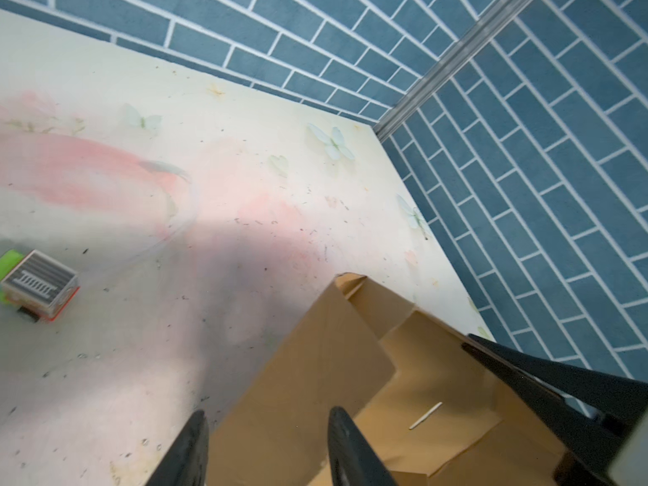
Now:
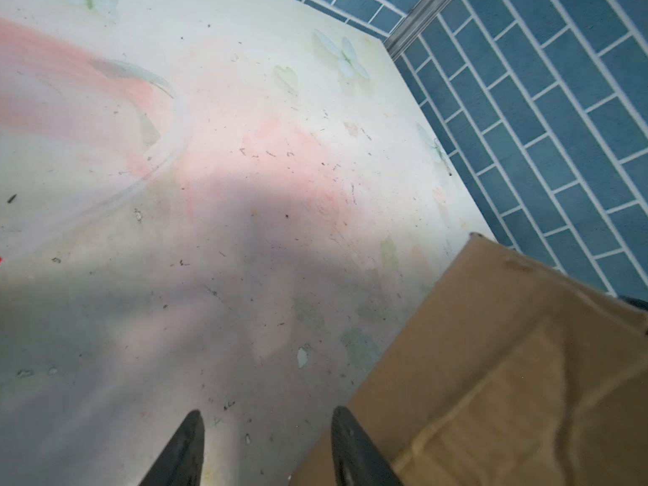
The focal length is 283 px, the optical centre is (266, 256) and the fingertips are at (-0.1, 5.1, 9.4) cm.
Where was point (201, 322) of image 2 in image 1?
[192, 339]
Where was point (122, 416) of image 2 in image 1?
[134, 391]
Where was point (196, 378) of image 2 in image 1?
[184, 376]
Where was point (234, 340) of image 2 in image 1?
[214, 354]
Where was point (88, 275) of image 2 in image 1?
[123, 301]
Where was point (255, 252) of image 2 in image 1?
[237, 294]
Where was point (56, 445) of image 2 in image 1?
[94, 401]
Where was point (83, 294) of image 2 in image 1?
[119, 313]
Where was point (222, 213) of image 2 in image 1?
[215, 265]
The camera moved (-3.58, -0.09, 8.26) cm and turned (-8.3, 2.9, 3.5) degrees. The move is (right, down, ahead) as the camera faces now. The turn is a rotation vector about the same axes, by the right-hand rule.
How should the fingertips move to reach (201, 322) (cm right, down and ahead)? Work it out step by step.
Same point in image 1: (192, 339)
Lens distortion: small, but non-square pixels can throw off triangulation
Depth ≈ 16.8 cm
Right of the camera ≈ -3.8 cm
Down from the camera ≈ 3.6 cm
Offset = (right, down, depth) - fingertips = (-3.8, 3.6, 16.8) - (-0.1, 5.1, 9.4) = (-3.7, -1.5, 7.4) cm
Between the fingers? no
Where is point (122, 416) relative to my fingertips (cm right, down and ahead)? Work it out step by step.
Same point in image 1: (134, 391)
Lens distortion: small
Corrected for the turn = (134, 391) rotated by (8.3, -2.9, -3.5) degrees = (132, 354)
Parallax in y = 354 - 416 = -62 px
Pixels from centre = 354 - 256 = 98 px
Depth = (focal length * move down - pixels from centre * move ahead) / parallax = (283 * (-0.09) - 98 * 8.26) / (-62) = (-25.47 - 809.48) / (-62) = -834.95 / (-62) = 13.5 cm
Right of the camera ≈ -6.8 cm
Down from the camera ≈ 7.1 cm
Offset = (right, down, depth) - fingertips = (-6.8, 7.1, 13.5) - (-0.1, 5.1, 9.4) = (-6.7, 2.0, 4.1) cm
Between the fingers? no
